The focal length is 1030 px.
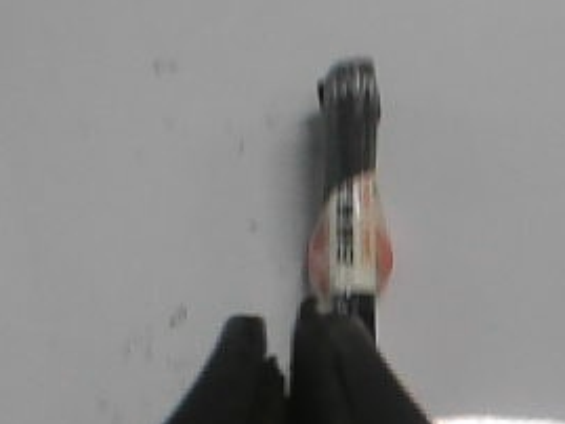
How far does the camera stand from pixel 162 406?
1.181 ft

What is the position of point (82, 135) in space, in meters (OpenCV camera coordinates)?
(-0.074, -0.029, 0.384)

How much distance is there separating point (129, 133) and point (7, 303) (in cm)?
7.5

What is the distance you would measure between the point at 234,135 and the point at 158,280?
0.061 m

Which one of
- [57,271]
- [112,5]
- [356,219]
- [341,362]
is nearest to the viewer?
[341,362]

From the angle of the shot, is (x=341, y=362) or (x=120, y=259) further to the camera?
(x=120, y=259)

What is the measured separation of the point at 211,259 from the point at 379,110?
0.081 m

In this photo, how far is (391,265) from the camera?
364 mm

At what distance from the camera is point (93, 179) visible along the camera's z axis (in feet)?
1.248

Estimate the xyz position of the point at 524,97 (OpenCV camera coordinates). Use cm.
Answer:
(9.1, -4.3, 38.7)

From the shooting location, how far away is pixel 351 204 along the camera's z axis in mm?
351

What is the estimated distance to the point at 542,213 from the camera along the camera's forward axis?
37.6 cm

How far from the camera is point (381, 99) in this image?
1.271ft

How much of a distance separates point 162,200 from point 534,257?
13.7 cm

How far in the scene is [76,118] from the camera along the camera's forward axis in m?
0.386

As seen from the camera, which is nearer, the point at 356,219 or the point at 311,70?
the point at 356,219

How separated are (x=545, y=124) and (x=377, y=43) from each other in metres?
0.071

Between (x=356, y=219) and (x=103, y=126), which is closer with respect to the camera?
(x=356, y=219)

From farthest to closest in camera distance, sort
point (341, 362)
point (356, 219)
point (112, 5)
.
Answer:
point (112, 5) > point (356, 219) > point (341, 362)

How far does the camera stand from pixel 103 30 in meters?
0.395

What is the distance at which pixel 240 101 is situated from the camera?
38.7 centimetres

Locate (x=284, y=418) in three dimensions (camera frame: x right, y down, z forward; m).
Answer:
(0.000, 0.022, 0.110)

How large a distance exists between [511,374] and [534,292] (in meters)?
0.030
